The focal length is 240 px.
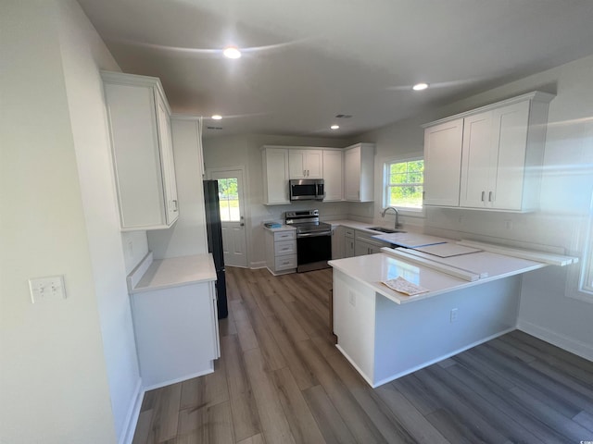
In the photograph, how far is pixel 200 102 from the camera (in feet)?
9.02

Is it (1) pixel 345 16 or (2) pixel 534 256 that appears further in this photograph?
(2) pixel 534 256

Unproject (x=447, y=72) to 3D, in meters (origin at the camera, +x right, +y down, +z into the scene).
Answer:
(1.39, -1.37, 2.19)

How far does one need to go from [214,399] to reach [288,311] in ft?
4.62

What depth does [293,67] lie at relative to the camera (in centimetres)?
202

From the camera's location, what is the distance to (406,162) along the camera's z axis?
3.98 m

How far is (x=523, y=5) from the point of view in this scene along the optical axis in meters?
1.37

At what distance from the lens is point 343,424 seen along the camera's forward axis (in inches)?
64.6

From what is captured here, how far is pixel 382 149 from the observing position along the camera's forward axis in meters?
4.34

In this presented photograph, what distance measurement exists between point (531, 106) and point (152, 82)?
10.4ft

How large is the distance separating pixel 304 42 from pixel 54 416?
105 inches

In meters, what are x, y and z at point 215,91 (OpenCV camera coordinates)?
(-0.83, -1.34, 2.45)

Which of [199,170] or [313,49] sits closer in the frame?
[313,49]

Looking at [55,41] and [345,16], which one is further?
[345,16]

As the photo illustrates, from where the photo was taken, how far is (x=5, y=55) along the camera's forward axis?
3.41 feet

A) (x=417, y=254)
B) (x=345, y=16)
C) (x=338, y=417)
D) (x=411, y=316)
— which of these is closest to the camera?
(x=345, y=16)

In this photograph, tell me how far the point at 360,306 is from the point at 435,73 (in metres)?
2.22

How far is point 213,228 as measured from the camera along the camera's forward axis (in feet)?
9.44

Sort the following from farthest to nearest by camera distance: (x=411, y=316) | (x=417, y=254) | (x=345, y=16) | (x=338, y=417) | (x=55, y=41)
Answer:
(x=417, y=254) > (x=411, y=316) > (x=338, y=417) > (x=345, y=16) > (x=55, y=41)

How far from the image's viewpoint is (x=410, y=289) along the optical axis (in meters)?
1.64

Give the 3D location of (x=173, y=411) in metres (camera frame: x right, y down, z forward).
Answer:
(-0.90, 1.39, 1.76)

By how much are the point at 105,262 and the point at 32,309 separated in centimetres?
35

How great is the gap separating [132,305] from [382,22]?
262 cm
